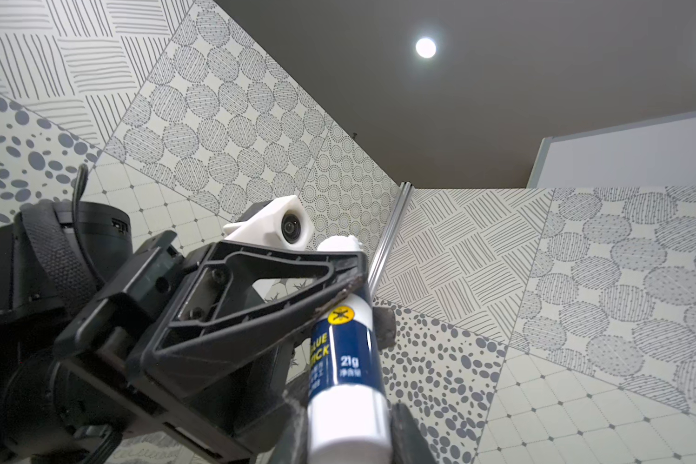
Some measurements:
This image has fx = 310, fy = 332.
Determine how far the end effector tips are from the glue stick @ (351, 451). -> 15 millimeters
